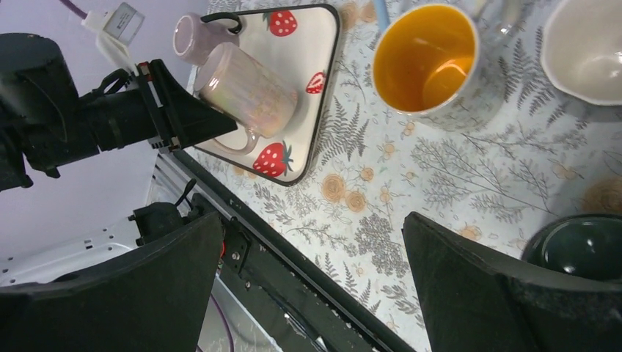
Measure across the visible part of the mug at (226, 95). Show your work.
Physical size ≈ 12.4 cm
Endpoints: (197, 75), (277, 132)
Size in pixels = sqrt((277 - 197)^2 + (132 - 75)^2) = 98 px
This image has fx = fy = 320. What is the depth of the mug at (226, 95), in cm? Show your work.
Depth = focal length * physical size / size in pixels = 320 * 12.4 / 98 = 40.5 cm
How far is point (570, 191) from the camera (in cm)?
27.8
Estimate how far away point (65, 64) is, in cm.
27.4
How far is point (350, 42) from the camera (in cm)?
43.1
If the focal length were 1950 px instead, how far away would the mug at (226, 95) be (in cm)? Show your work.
Depth = focal length * physical size / size in pixels = 1950 * 12.4 / 98 = 246.7 cm
